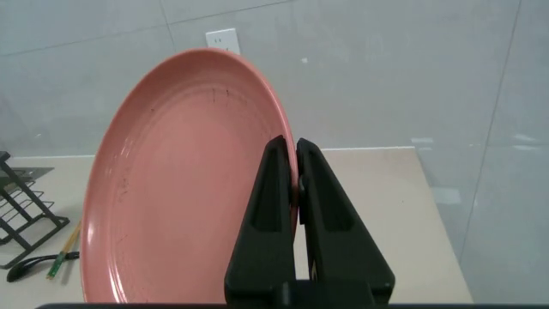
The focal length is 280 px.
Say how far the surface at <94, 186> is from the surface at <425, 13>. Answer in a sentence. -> Measured in 3D, the distance from the surface at <94, 186> to the surface at <425, 13> is 66.5 cm.
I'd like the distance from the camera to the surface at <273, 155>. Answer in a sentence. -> The z-distance from the camera to the surface at <273, 155> is 10.7 cm.
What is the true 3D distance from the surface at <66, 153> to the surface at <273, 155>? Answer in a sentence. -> The vector from the surface at <66, 153> to the surface at <273, 155> has a length of 127.0 cm.
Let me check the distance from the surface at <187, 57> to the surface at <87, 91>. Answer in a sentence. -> The 3D distance between the surface at <187, 57> and the surface at <87, 91> comes to 91.8 cm.
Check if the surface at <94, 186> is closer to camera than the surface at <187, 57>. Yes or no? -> No
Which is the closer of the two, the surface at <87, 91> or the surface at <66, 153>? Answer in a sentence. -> When the surface at <87, 91> and the surface at <66, 153> are compared by distance to the camera, the closer is the surface at <87, 91>.
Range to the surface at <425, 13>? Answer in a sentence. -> The surface at <425, 13> appears at a camera distance of 57.6 cm.
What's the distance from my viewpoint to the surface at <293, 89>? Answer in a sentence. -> Along the camera's viewing axis, the surface at <293, 89> is 73.5 cm out.
